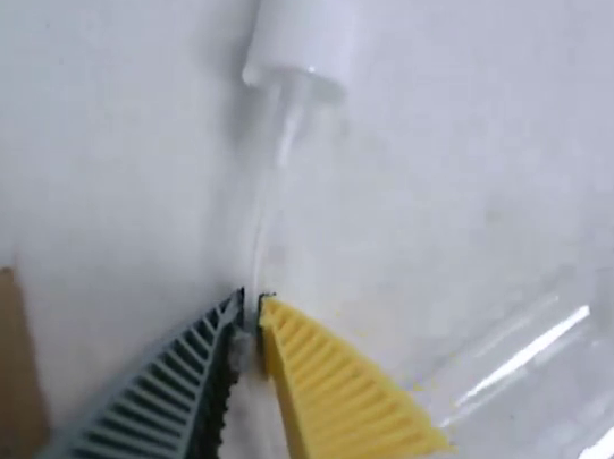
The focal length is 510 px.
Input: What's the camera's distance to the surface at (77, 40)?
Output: 12.4 cm
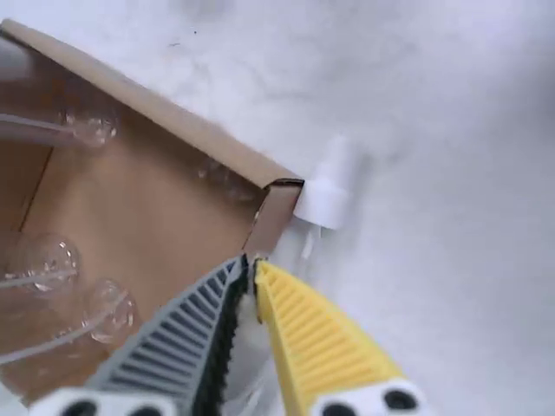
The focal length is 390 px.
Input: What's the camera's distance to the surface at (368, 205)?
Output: 17.9 cm
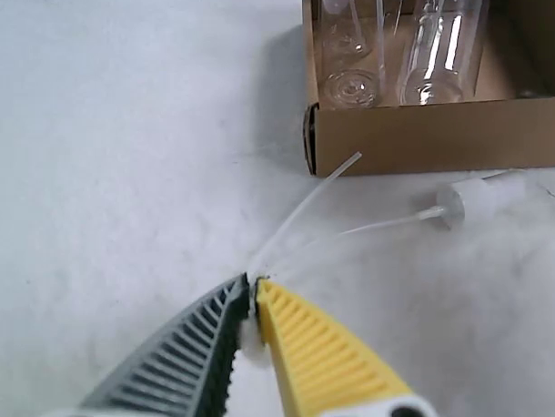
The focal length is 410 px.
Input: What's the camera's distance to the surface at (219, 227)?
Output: 23.6 cm
